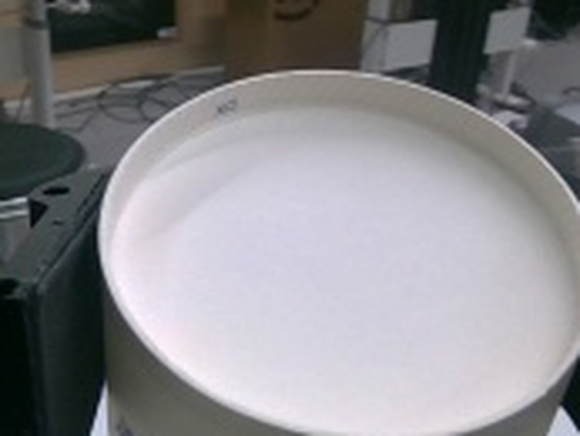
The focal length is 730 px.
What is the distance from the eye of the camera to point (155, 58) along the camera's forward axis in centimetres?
294.7

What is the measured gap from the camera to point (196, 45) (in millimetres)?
3038

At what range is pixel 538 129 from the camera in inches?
85.88

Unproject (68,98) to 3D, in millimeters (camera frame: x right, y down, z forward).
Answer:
(-822, -442, 2660)

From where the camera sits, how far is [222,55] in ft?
10.304

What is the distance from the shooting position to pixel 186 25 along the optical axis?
9.744ft

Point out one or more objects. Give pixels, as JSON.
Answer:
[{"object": "cup", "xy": [350, 266]}]

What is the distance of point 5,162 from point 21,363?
3.957 feet

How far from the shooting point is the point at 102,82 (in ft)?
9.281

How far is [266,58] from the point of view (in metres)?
2.700

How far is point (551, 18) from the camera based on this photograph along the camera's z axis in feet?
13.844

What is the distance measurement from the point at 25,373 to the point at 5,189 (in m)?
1.117

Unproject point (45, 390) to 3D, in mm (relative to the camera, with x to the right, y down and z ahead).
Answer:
(-26, 18, 76)

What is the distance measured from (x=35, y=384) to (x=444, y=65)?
1512mm
